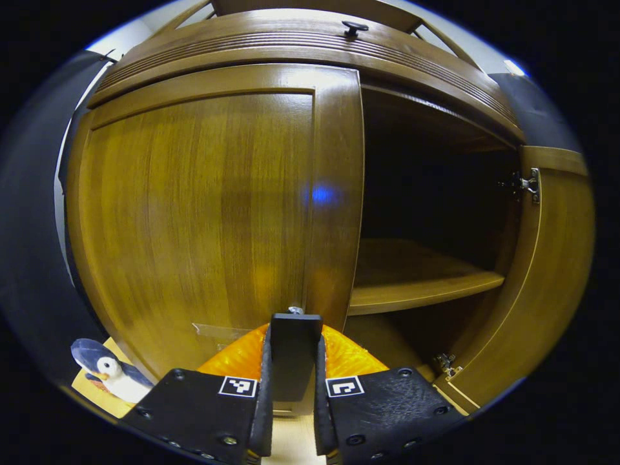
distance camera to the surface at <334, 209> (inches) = 5.1
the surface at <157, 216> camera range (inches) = 4.8
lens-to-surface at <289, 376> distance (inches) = 5.0
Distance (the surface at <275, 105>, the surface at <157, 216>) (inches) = 4.8
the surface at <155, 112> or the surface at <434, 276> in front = surface at <155, 112>
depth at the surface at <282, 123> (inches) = 4.6
